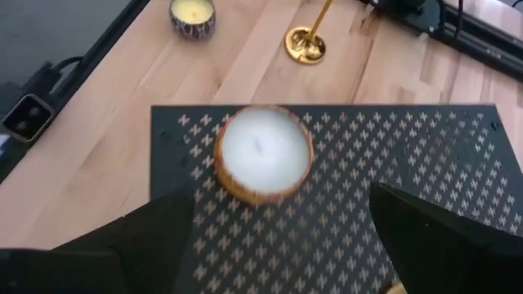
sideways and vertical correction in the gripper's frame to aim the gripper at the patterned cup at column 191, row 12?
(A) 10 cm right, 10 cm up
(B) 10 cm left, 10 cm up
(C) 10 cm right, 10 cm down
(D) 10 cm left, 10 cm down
(B) 10 cm left, 10 cm up

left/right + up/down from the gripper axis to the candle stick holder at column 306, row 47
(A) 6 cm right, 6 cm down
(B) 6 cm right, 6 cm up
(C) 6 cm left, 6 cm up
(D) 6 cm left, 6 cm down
(B) 6 cm right, 6 cm up

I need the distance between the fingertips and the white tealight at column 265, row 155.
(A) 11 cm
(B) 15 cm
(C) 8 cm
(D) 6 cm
(D) 6 cm

